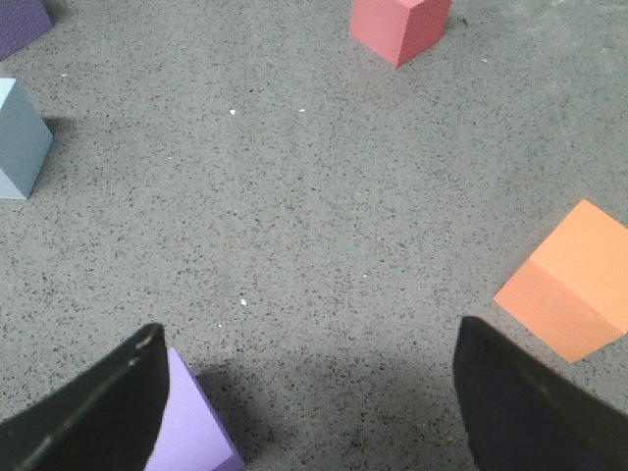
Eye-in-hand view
In this picture, how far from the camera is the spot at pixel (555, 187)?
(A) 770 millimetres (B) 374 millimetres (C) 537 millimetres
=> B
How far is the spot at pixel (617, 145) from the spot at pixel (348, 343)?
(A) 281 millimetres (B) 141 millimetres
=> A
depth from camera for the spot at pixel (32, 390)
(A) 287 millimetres (B) 630 millimetres
=> A
nearer the camera? the spot at pixel (410, 453) or the spot at pixel (358, 172)
(A) the spot at pixel (358, 172) (B) the spot at pixel (410, 453)
=> B
The spot at pixel (588, 111) is less than 600 millimetres from camera, true?
(A) Yes (B) No
=> A
The spot at pixel (617, 145) — depth?
(A) 1052 millimetres (B) 244 millimetres (C) 647 millimetres (D) 398 millimetres
=> D
Camera distance of the spot at pixel (348, 343)?
(A) 141 millimetres (B) 1443 millimetres (C) 665 millimetres (D) 307 millimetres
=> D
